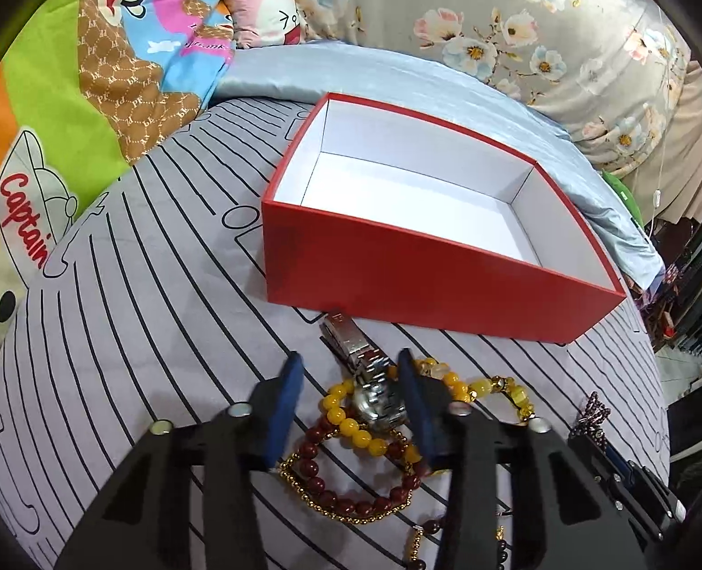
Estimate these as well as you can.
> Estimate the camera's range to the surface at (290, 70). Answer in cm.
roughly 36.6 cm
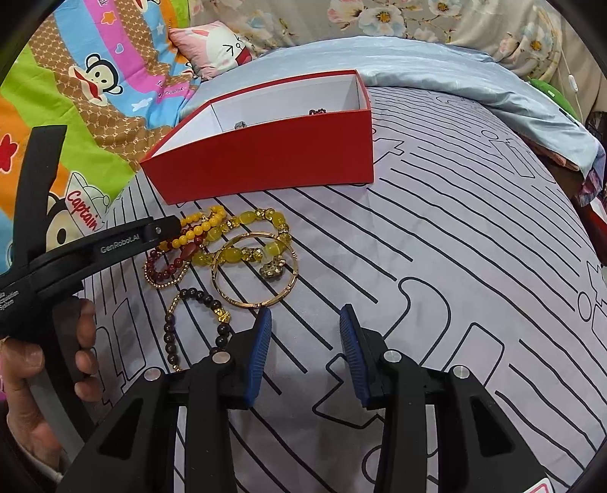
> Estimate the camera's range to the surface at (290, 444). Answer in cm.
roughly 9.1 cm
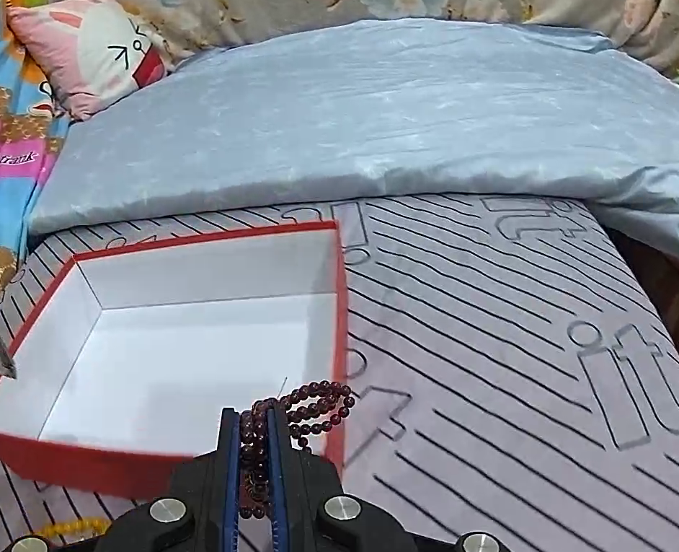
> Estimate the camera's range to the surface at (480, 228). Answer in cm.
roughly 40.1 cm
